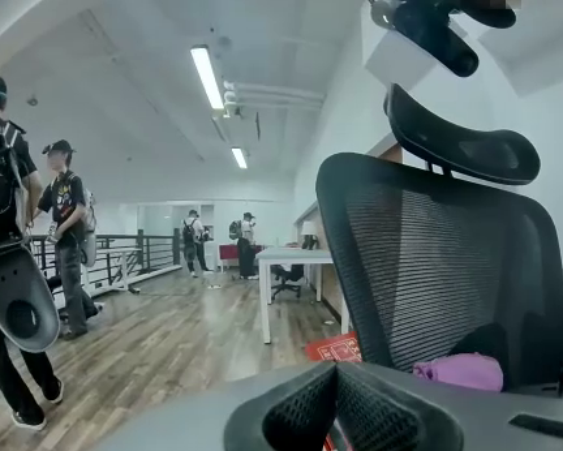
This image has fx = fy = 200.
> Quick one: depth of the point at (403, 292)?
The depth is 15.2 centimeters.
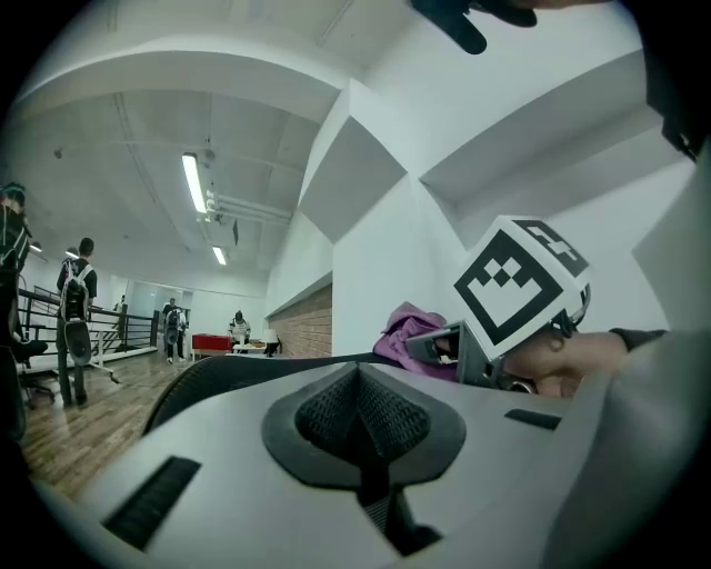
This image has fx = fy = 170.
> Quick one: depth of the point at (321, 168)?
The depth is 46.5 centimeters.
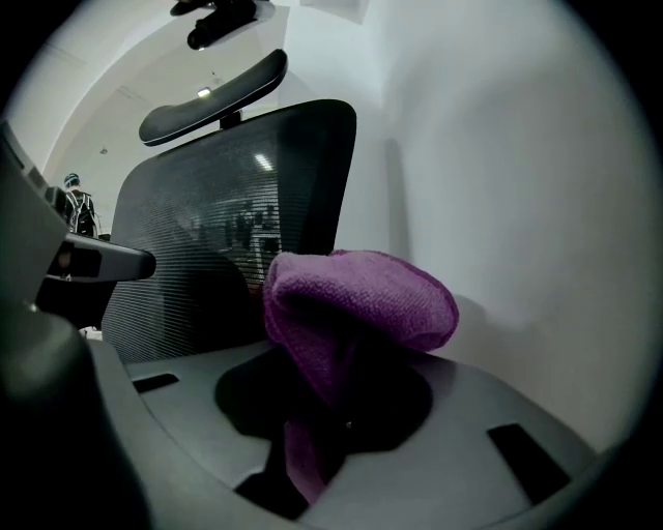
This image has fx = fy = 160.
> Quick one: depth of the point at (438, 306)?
The depth is 6.5 centimeters.
